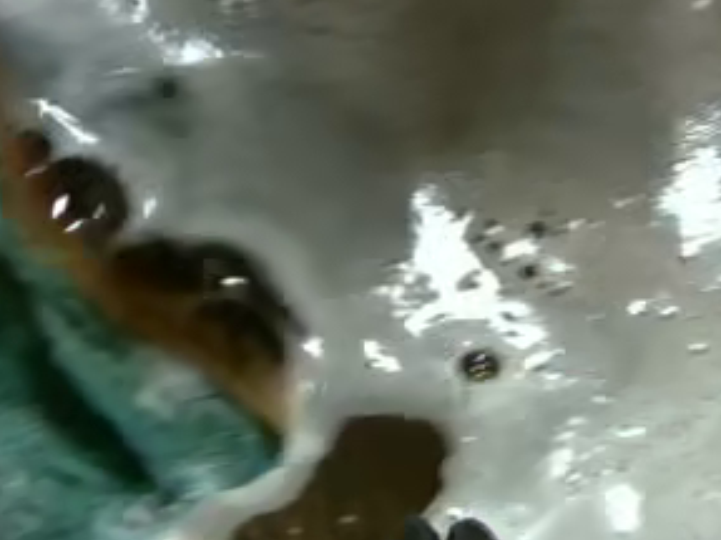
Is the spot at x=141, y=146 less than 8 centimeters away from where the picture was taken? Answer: no
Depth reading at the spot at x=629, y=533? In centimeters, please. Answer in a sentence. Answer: In this image, the depth of the spot at x=629, y=533 is roughly 15.7 centimeters.
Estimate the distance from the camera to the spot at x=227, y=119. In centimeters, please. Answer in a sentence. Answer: In camera coordinates, the spot at x=227, y=119 has a depth of 11.1 centimeters.
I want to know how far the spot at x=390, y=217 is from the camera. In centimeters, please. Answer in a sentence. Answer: The distance between the lens and the spot at x=390, y=217 is 11.8 centimeters.
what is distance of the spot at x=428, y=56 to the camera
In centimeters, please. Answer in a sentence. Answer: The spot at x=428, y=56 is at a depth of 10.3 centimeters.
